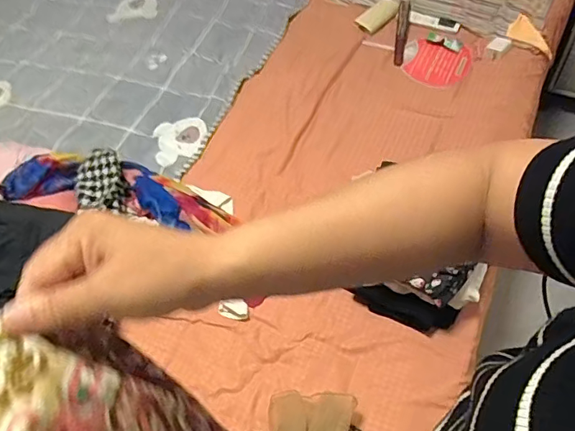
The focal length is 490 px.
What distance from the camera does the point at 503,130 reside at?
1.308 meters

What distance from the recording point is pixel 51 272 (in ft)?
0.919

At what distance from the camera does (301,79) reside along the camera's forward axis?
1361 millimetres

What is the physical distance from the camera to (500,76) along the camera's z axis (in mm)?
1319

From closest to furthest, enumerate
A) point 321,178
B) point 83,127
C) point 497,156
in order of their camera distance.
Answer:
point 497,156
point 321,178
point 83,127

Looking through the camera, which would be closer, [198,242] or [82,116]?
[198,242]

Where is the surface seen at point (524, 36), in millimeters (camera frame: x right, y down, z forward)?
(695, -515, 1378)

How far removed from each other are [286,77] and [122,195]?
1.769ft

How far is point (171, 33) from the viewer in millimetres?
1604

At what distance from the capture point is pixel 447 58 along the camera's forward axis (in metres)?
1.398

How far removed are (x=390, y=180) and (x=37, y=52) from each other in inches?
64.50

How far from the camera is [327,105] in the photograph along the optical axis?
1334 millimetres

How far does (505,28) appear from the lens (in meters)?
1.424

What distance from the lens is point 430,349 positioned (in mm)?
857

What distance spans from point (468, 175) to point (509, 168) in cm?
2.9

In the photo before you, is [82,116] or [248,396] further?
[82,116]

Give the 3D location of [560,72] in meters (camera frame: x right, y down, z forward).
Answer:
(1.020, -0.527, 1.741)

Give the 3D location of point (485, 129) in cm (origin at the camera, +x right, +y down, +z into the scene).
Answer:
(54.2, -23.0, 128.2)

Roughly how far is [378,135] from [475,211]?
995mm

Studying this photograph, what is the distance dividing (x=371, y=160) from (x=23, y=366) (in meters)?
1.070

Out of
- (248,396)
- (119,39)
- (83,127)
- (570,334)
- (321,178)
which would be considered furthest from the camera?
(119,39)

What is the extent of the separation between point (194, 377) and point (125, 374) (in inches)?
24.47

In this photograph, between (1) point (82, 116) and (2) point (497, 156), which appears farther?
(1) point (82, 116)
